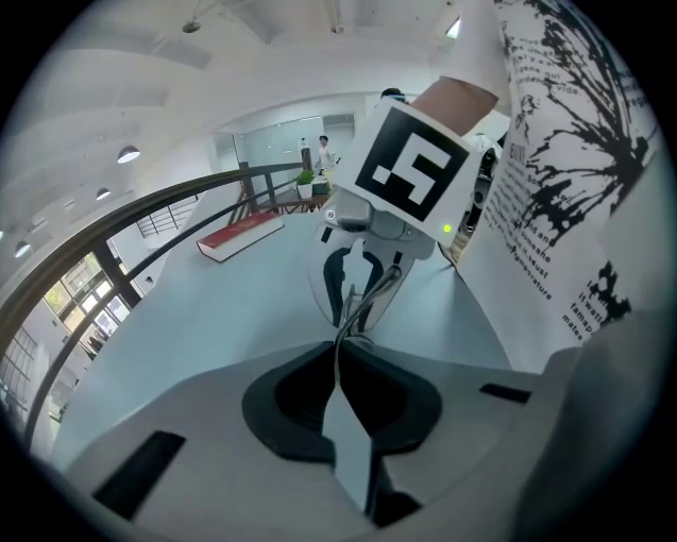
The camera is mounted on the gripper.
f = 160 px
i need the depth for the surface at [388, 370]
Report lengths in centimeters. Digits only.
6
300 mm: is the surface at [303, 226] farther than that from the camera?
Yes.
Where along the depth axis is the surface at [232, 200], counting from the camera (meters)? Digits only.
2.79
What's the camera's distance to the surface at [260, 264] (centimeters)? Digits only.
37
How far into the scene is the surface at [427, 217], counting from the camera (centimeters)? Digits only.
9
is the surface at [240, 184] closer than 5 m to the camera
Yes.
